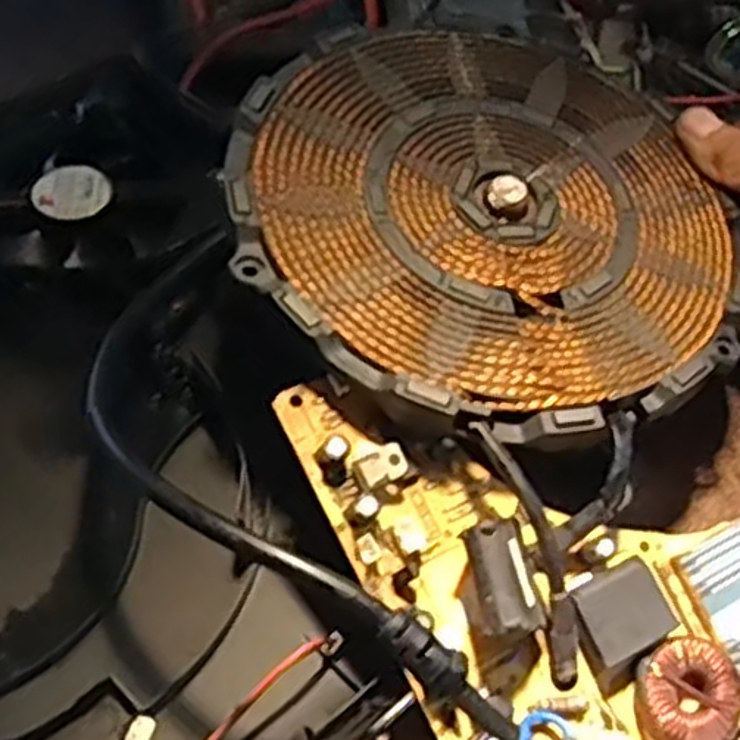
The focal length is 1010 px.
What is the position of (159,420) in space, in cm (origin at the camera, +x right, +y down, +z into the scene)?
(-7.4, 1.9, 38.8)

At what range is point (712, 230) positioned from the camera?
366 millimetres

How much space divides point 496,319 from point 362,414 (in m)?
0.05

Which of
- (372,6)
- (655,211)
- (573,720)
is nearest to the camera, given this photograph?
(573,720)

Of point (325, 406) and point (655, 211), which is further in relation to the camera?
point (655, 211)

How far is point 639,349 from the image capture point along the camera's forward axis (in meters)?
0.33

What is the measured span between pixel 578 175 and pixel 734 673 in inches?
7.28

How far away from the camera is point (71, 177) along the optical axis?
16.92 inches

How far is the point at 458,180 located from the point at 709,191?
0.10m

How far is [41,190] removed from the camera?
1.395 ft

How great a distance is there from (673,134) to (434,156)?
9.9cm

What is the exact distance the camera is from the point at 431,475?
12.59 inches

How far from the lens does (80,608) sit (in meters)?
0.34

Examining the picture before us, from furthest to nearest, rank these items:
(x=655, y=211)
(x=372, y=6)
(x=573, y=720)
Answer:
(x=372, y=6) > (x=655, y=211) > (x=573, y=720)

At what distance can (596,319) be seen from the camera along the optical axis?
33.4cm

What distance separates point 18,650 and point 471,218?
201 mm

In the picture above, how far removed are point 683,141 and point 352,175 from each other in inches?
5.22

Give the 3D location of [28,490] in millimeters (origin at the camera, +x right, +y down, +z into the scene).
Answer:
(-115, 43, 373)

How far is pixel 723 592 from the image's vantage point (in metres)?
0.32

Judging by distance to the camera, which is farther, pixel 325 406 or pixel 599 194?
pixel 599 194

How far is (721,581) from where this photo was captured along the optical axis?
1.055 ft

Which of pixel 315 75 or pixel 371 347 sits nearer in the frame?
pixel 371 347

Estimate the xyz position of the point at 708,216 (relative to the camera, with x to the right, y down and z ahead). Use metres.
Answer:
(0.128, -0.058, 0.368)
